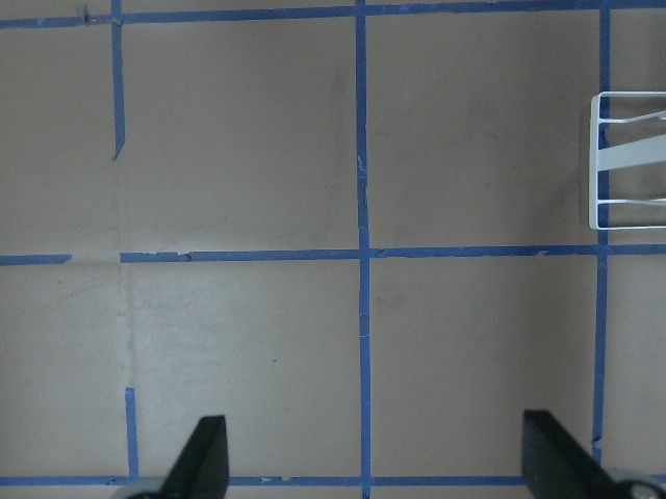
the point at 297,454 camera range: 50.8cm.
more remote of the point at 368,308 and the point at 199,466: The point at 368,308.
measured distance the point at 368,308 to the point at 350,176: 13.5cm.
the point at 8,47 distance from lens: 48.4cm.
range the point at 240,393 to the point at 142,35: 37.6cm.
true distance the point at 8,47 to the point at 199,466: 53.7cm.
